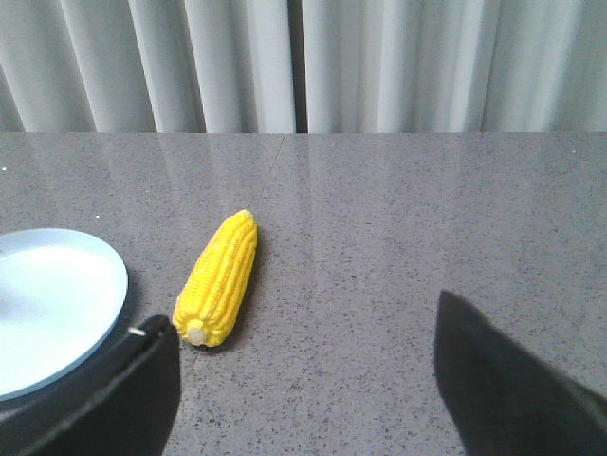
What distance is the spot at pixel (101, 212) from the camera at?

58.1 centimeters

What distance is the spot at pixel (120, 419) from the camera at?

8.3 centimeters

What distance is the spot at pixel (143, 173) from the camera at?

66.6 centimeters

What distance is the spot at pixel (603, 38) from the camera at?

65.2 centimeters

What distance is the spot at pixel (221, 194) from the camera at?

60.2 centimeters

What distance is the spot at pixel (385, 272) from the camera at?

45.5 centimeters

